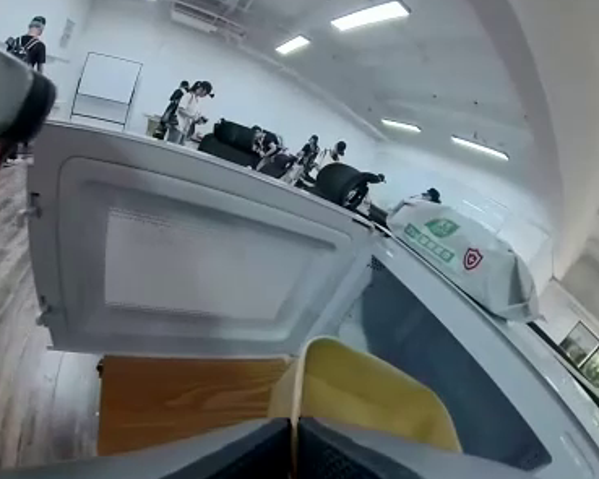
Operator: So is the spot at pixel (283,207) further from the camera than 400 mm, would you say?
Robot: No.
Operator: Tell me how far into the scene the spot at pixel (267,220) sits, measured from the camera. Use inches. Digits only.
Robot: 9.6
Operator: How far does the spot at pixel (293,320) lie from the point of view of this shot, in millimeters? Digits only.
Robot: 334
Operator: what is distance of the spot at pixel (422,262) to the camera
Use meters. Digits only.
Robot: 0.239
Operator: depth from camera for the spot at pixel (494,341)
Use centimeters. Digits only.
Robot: 15.3
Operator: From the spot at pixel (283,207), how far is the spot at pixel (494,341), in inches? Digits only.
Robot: 8.7
